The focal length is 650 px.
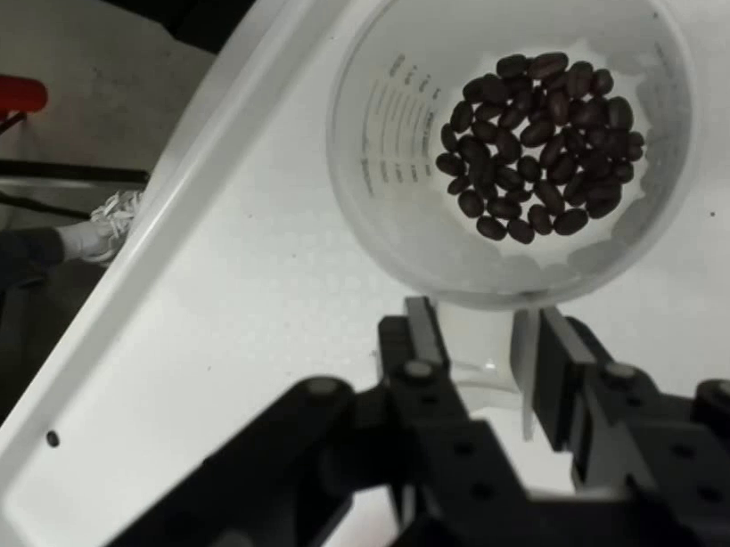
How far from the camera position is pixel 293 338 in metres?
0.360

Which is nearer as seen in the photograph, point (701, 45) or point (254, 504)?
point (254, 504)

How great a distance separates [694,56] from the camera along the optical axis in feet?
0.887

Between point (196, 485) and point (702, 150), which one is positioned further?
point (702, 150)

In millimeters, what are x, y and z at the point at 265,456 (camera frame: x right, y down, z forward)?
(-16, 29, 104)

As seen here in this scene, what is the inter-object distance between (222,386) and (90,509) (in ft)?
0.483

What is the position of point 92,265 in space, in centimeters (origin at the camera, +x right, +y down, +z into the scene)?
(-59.7, -1.9, 142.0)

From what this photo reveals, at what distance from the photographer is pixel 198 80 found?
132.7 centimetres

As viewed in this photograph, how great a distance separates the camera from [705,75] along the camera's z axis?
0.270 metres

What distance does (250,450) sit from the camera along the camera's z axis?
0.105 metres

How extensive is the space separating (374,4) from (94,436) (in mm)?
321

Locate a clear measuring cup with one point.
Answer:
(399,85)

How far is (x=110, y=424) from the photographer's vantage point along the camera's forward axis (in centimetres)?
42.2

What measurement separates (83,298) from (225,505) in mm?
1495

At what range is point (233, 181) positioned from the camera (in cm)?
36.2

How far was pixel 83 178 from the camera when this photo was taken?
15.20 inches

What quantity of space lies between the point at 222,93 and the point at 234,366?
155 millimetres

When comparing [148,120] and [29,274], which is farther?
[148,120]
